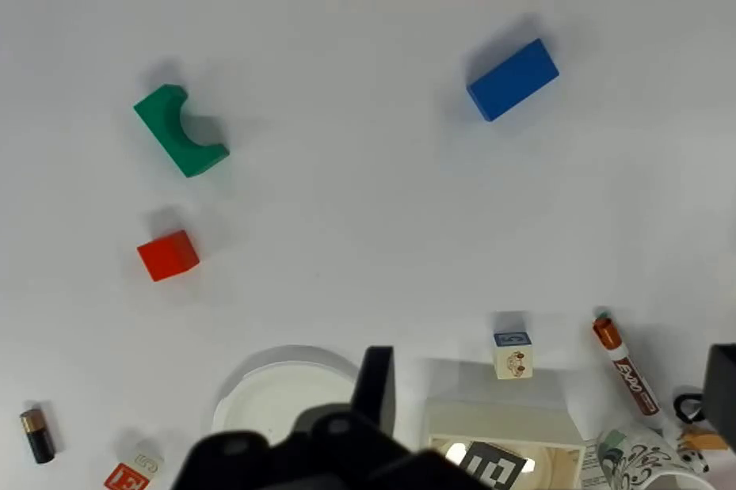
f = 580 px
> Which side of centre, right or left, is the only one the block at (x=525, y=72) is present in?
Right.
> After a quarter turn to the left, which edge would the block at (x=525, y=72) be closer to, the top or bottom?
Top.
